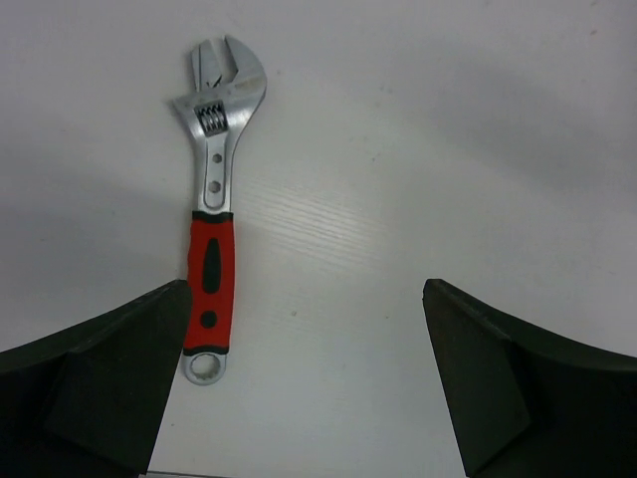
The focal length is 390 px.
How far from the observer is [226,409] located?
308mm

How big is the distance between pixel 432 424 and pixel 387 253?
17.6 centimetres

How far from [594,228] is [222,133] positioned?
15.32 inches

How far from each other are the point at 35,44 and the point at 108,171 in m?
0.088

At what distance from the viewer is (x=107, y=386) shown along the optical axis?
93mm

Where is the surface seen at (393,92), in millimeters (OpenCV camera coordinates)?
(60, -127, 323)

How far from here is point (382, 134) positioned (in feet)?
1.063

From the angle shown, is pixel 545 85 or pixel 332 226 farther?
pixel 545 85

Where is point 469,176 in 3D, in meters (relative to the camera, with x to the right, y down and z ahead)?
(0.135, -0.062, 0.354)

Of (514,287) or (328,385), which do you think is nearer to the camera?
(328,385)

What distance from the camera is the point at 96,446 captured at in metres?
0.088

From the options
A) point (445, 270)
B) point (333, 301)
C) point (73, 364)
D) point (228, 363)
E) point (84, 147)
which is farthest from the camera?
point (445, 270)

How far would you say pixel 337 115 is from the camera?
0.310 metres

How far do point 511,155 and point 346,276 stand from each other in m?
0.197

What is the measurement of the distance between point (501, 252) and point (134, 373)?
1.151ft

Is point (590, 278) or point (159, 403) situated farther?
point (590, 278)

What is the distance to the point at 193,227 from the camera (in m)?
0.276

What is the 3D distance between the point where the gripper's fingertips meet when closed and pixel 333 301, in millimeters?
180

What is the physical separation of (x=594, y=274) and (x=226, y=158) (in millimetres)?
399

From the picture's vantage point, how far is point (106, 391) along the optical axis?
0.093m

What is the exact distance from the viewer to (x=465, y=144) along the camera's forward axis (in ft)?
1.145

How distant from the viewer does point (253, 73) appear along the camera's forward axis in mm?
273

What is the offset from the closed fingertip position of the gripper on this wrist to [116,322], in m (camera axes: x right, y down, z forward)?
(-0.047, 0.004, -0.049)

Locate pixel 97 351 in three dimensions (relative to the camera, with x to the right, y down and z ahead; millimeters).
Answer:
(-51, 24, 88)

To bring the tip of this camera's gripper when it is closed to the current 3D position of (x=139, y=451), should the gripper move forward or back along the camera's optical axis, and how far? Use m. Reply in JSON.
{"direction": "back", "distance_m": 0.041}

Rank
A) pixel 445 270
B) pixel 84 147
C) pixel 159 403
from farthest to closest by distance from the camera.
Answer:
pixel 445 270, pixel 84 147, pixel 159 403

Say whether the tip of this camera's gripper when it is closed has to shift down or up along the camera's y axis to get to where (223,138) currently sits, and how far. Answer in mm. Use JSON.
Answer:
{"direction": "up", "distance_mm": 91}
